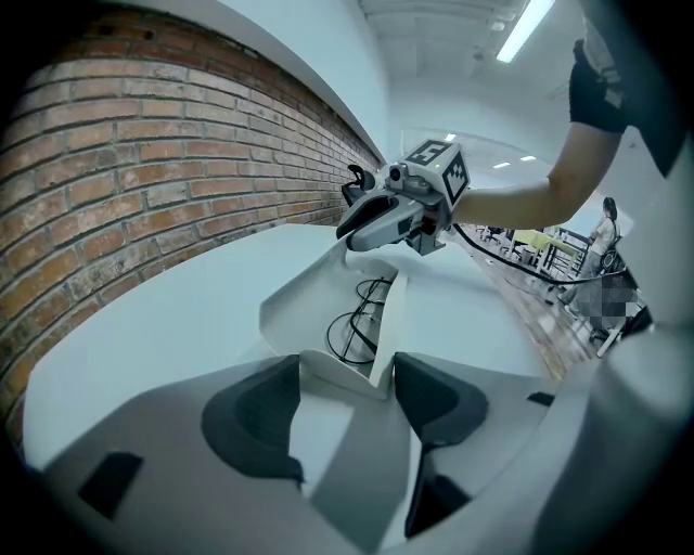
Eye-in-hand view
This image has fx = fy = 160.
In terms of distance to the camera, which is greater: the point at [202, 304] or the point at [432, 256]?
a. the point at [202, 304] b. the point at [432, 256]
b.
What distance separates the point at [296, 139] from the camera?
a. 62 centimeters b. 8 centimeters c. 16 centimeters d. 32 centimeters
a.
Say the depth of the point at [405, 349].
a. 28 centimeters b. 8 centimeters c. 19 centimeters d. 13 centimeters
d.
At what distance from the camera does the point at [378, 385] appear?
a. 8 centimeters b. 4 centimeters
a.
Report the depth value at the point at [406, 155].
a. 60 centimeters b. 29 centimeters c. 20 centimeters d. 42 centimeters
c.
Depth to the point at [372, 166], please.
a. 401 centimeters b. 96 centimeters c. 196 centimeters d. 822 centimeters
c.
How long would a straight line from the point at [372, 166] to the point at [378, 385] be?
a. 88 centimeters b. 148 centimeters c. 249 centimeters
c.
